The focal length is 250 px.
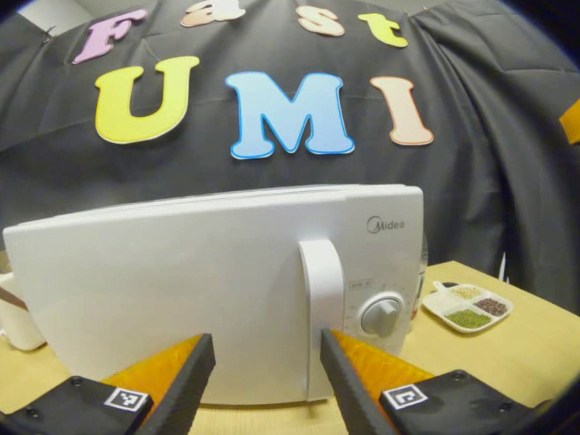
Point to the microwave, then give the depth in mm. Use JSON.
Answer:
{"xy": [212, 291], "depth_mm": 164}

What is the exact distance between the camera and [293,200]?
6.72 inches

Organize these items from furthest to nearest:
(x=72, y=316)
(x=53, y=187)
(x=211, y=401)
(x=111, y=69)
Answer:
(x=111, y=69), (x=53, y=187), (x=211, y=401), (x=72, y=316)

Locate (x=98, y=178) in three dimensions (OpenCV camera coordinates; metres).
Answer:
(-0.524, -0.130, 0.528)

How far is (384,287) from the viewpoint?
0.648 feet

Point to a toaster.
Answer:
(7, 314)

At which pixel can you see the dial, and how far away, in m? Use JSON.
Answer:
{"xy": [382, 316], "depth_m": 0.191}

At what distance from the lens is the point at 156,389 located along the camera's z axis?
0.069 meters

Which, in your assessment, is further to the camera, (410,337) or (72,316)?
(410,337)

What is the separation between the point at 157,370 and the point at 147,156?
645mm

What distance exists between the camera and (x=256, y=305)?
171 mm

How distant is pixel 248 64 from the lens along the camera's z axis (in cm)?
64.3

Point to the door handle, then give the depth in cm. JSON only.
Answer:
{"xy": [322, 306], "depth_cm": 14.8}

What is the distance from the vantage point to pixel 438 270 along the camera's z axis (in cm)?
60.5

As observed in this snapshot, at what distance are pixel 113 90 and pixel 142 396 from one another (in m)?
0.875

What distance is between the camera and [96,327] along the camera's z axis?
150mm

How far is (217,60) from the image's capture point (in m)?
0.622

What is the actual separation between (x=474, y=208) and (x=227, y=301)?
93.4cm

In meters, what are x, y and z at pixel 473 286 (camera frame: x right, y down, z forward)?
(0.443, 0.178, 0.448)

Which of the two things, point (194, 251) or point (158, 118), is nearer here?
point (194, 251)

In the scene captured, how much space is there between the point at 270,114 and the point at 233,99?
0.122m
